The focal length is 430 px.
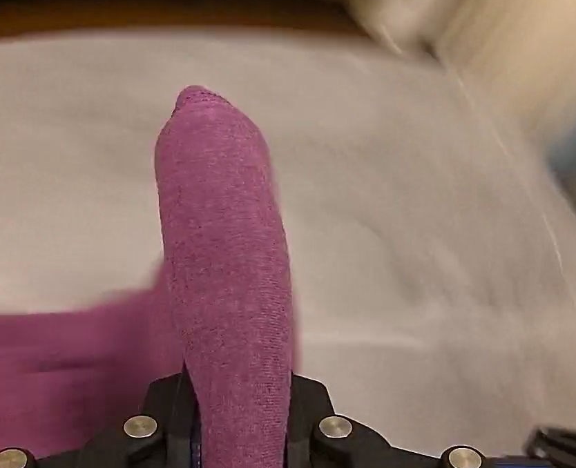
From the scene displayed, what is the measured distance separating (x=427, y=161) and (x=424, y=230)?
0.113 meters

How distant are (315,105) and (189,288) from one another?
1.354 ft

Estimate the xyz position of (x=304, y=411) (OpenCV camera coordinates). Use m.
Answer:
(0.004, 0.038, 0.087)

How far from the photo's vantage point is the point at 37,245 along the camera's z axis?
0.865 feet

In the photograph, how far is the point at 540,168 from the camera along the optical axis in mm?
626

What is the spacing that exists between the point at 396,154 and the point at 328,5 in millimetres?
1563

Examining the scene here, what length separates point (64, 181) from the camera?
30.0cm

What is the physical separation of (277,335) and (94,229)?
243 mm

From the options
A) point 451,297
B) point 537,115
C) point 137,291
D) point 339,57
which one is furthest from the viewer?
point 537,115

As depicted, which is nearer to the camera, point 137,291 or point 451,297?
point 137,291

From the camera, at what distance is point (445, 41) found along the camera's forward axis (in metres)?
1.884

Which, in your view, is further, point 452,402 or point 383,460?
point 452,402

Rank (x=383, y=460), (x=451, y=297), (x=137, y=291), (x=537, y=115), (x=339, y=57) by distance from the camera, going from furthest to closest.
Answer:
(x=537, y=115) > (x=339, y=57) > (x=451, y=297) > (x=137, y=291) > (x=383, y=460)

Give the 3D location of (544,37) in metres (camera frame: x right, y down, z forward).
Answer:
(1.155, -0.840, 1.474)

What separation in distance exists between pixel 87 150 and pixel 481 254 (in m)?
0.406

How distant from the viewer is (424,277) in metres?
0.381

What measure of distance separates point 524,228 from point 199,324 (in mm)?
527

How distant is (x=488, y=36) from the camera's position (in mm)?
1692

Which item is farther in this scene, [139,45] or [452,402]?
[139,45]

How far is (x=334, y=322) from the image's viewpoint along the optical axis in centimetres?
32.0

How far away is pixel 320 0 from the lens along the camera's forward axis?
1.702 meters

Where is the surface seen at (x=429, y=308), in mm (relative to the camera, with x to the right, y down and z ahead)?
(128, 66, 363)

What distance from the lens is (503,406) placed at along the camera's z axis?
33.4 cm
